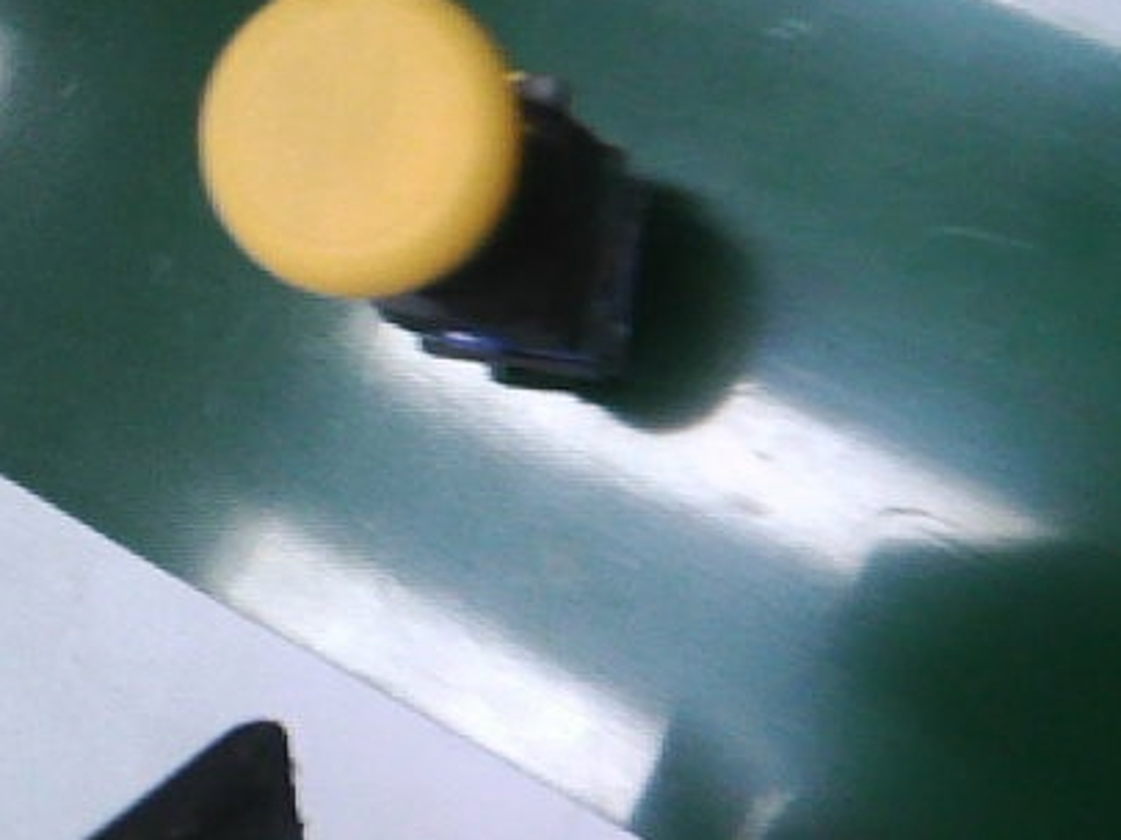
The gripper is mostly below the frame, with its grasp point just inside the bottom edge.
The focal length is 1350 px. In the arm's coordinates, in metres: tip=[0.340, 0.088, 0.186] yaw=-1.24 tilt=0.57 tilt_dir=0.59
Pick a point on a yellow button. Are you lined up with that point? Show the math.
Yellow button: pixel (363, 131)
Where the gripper would land: (859, 758)
Error right in the image ≈ -0.043 m
Error up in the image ≈ 0.071 m
Image right, in the arm's axes = (cos(yaw), sin(yaw)) = (cos(-1.24), sin(-1.24)) = (0.325, -0.946)
Image up, in the arm's axes = (-sin(yaw), cos(yaw)) = (0.946, 0.325)
Move = error right × image right + error up × image up = -0.043 × (0.325, -0.946) + 0.071 × (0.946, 0.325) = (0.053, 0.064) m
Target = tip + move = (0.340, 0.088) + (0.053, 0.064) = (0.393, 0.152) m
Distance to move = √(0.053² + 0.064²) = 0.083 m
Lined up (within 0.02 m)? 0.083 ≥ 0.02, so no
